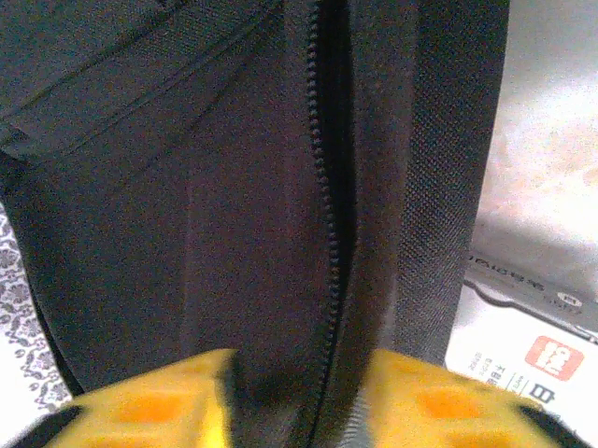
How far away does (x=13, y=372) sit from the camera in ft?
1.862

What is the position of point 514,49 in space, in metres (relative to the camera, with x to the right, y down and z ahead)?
(0.089, -0.074, 0.151)

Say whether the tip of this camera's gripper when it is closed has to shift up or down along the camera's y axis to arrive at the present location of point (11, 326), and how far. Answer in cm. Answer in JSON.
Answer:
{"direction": "down", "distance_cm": 11.9}

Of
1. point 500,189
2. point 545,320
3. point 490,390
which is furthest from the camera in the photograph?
point 500,189

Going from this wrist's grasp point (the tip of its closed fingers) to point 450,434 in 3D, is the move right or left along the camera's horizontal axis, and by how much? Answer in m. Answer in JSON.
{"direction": "right", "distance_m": 0.023}

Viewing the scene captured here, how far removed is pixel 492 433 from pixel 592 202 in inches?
5.36

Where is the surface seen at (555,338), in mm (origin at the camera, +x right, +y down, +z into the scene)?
(101, 43, 143)

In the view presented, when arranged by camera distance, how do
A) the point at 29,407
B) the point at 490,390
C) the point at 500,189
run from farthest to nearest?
the point at 29,407 > the point at 500,189 > the point at 490,390

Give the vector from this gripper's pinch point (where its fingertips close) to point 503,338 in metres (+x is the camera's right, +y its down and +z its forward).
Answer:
(0.086, 0.012, 0.062)

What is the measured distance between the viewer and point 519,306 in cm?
14.8

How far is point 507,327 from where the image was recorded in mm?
152

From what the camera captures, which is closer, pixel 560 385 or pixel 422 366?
pixel 422 366

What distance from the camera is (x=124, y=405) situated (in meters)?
0.067

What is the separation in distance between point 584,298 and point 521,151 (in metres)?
0.069

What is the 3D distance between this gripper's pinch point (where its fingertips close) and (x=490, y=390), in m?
0.043

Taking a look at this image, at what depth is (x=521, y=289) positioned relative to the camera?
0.155 metres

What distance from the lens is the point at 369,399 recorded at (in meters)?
0.087

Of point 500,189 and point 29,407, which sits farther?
point 29,407

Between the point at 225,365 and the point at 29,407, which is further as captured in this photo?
the point at 29,407

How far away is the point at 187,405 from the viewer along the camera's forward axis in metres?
0.065

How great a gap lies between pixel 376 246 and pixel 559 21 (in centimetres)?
12.9

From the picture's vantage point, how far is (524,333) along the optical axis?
0.149m

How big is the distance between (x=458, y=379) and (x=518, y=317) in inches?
3.81

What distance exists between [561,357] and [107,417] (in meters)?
0.159

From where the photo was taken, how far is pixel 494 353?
0.159 meters

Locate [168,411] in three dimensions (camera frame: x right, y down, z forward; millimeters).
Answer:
(-25, 35, 70)

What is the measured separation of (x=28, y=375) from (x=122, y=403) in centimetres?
68.3
